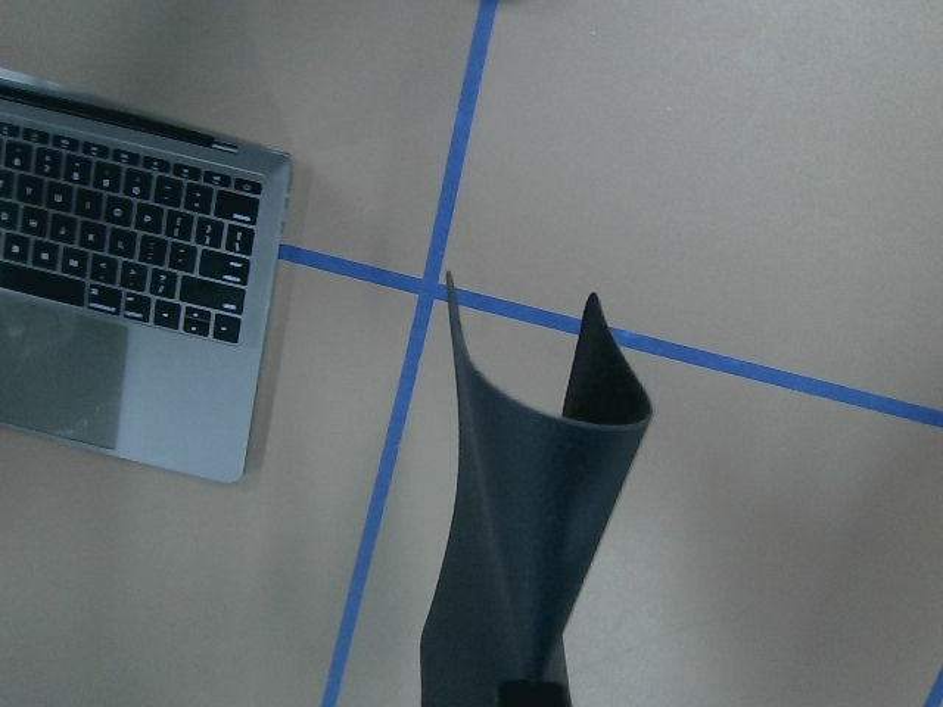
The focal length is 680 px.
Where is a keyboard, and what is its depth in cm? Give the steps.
Pixel: (136, 236)
Endpoints: (99, 311), (138, 152)
Span in the image = sqrt((138 - 99)^2 + (311 - 152)^2) = 164 px
True span ≈ 10.2 cm
Distance from the camera = focal length * true span / span in the image = 680 * 10.2 / 164 = 42.3 cm
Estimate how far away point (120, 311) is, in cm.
42.5
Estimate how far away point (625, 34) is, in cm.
38.2
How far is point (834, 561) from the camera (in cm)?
43.6
